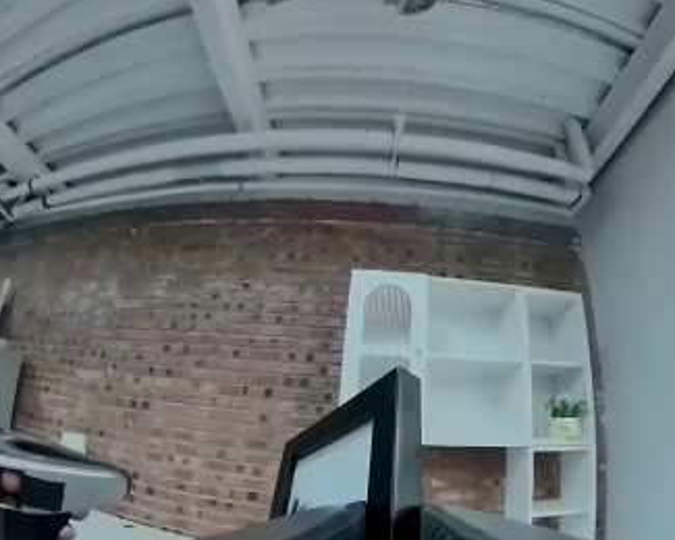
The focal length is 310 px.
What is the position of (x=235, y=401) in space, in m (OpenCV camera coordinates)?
(-0.499, 0.595, 1.378)

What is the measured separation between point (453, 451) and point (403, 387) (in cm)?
134.1

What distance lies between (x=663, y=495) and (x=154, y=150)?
112.54 inches

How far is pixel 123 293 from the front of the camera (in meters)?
1.766

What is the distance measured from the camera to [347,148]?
1.505m

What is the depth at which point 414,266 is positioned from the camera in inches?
64.15

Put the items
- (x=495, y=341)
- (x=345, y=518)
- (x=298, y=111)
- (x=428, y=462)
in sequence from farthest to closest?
1. (x=298, y=111)
2. (x=495, y=341)
3. (x=428, y=462)
4. (x=345, y=518)

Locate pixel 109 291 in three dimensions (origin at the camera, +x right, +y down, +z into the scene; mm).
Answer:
(-1408, 65, 1792)

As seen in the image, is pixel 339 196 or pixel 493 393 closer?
pixel 493 393

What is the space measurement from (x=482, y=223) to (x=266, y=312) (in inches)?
51.44

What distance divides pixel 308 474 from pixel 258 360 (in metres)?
1.417

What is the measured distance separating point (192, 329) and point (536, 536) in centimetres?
175.7

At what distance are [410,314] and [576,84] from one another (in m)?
1.514

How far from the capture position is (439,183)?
5.513ft

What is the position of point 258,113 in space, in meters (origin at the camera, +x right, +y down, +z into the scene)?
(-0.442, -0.867, 1.736)

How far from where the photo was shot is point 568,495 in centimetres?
84.0

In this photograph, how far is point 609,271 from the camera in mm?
1300

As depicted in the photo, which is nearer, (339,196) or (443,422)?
(443,422)

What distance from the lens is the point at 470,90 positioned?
152.0 cm

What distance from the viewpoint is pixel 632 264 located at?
1125 millimetres

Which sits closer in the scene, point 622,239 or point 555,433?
point 555,433

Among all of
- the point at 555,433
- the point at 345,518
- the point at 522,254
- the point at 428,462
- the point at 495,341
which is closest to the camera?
the point at 345,518

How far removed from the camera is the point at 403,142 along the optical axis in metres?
1.433
